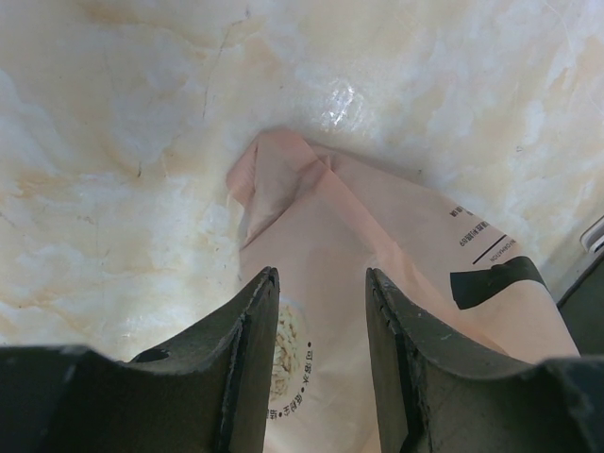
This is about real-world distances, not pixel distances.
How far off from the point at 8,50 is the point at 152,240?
89 mm

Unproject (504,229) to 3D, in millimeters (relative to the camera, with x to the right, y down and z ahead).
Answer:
(130, 2, 256)

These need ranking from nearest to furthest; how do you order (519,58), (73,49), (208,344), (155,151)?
(208,344) → (73,49) → (155,151) → (519,58)

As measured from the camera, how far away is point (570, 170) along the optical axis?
0.807 ft

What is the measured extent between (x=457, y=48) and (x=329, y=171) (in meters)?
0.08

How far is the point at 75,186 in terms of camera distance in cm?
17.2

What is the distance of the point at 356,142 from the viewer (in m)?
0.20

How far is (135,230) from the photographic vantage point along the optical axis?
189 mm

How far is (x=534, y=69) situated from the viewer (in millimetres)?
202

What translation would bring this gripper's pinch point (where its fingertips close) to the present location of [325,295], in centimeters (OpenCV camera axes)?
(0.2, 0.8, 1.2)

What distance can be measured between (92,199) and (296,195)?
8.7 centimetres

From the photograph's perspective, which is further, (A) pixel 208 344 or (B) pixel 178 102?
(B) pixel 178 102

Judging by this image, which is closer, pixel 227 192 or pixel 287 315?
pixel 287 315

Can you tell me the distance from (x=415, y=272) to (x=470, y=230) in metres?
0.03

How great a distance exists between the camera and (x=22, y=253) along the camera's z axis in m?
0.18

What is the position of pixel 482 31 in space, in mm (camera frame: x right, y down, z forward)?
(84, -91, 185)

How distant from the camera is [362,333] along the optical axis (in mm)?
154

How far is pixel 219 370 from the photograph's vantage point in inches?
2.55

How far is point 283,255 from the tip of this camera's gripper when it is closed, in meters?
0.03

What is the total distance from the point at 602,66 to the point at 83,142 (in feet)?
0.86

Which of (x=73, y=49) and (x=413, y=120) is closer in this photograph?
(x=73, y=49)

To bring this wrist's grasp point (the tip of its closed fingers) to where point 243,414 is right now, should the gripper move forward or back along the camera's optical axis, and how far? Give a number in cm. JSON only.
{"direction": "back", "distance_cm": 7.0}

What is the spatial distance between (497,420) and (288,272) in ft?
0.43

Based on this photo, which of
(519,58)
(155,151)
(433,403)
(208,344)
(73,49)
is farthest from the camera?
(519,58)

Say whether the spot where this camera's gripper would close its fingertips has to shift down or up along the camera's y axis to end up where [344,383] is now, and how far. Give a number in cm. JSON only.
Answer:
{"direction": "down", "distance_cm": 4.0}

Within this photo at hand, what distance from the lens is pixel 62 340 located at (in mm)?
208

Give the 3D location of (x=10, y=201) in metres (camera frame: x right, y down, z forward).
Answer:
(-0.117, -0.010, 0.168)
